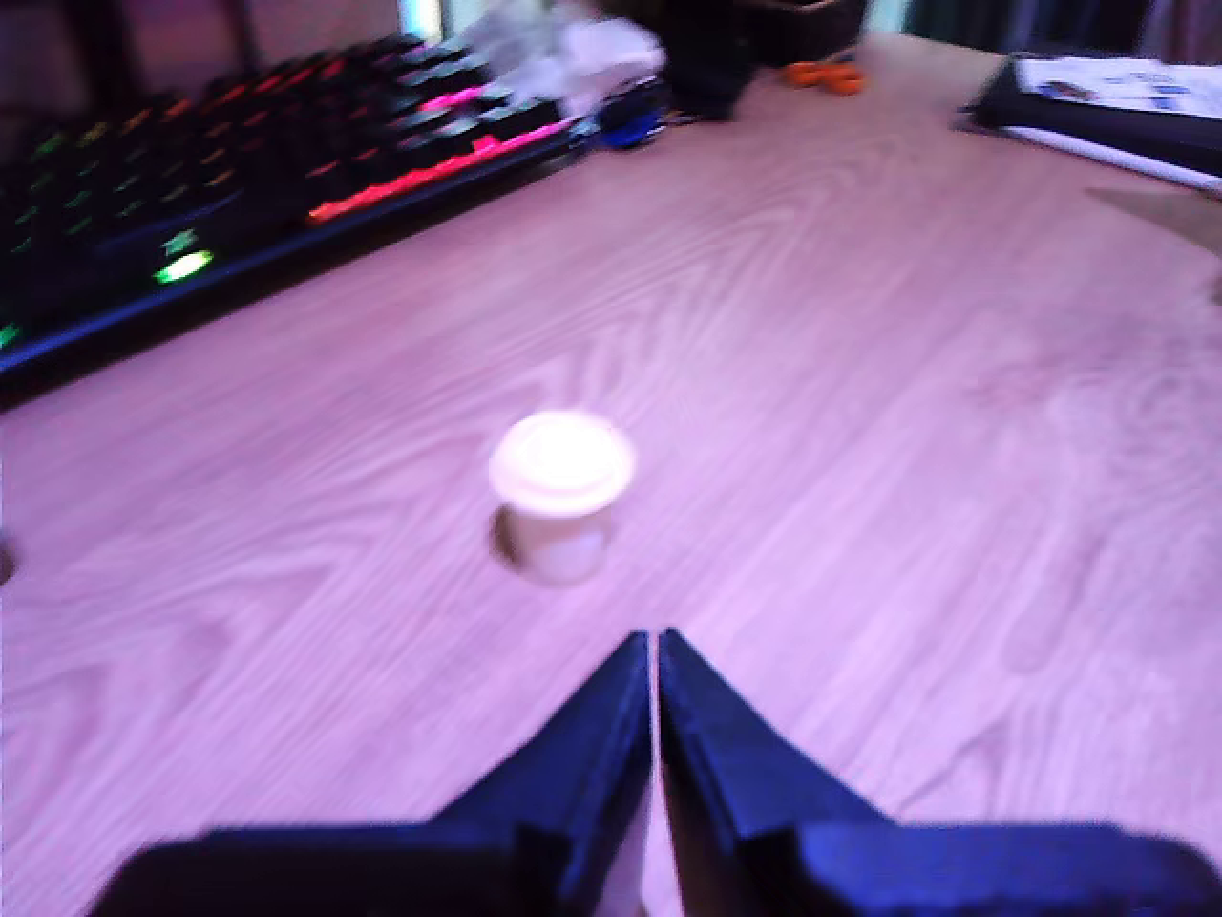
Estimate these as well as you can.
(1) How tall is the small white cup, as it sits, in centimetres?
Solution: 4.1 cm
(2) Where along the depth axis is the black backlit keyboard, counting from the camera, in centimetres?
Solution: 32.2 cm
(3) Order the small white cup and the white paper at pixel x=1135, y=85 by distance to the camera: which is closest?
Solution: the small white cup
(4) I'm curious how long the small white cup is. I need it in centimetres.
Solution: 4.7 cm
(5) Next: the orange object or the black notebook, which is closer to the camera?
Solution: the black notebook
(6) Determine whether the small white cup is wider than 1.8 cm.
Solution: yes
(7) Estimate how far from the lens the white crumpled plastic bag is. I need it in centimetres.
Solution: 50.0 cm
